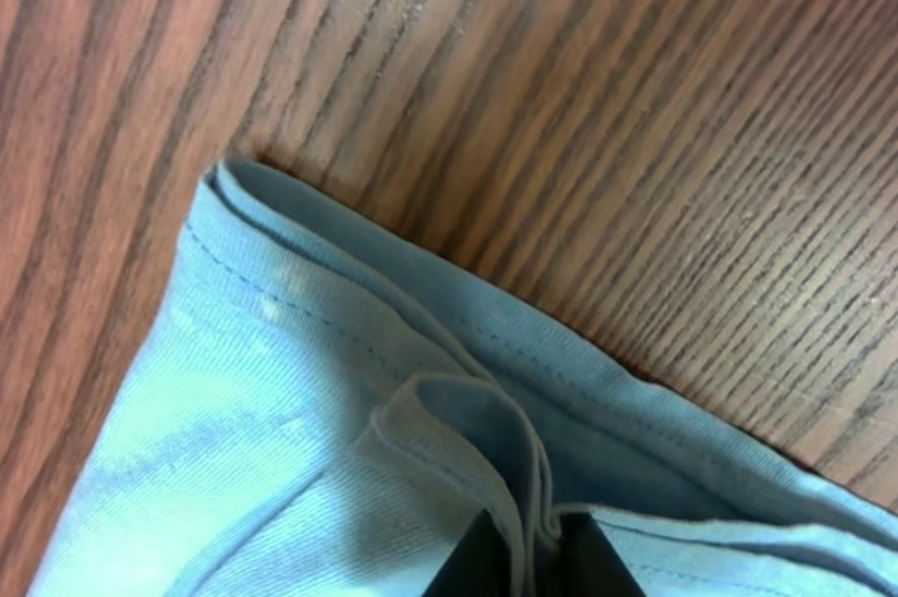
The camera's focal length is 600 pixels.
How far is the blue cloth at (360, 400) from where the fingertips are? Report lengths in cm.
~4.2 centimetres.
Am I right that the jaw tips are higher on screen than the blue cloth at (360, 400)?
No.
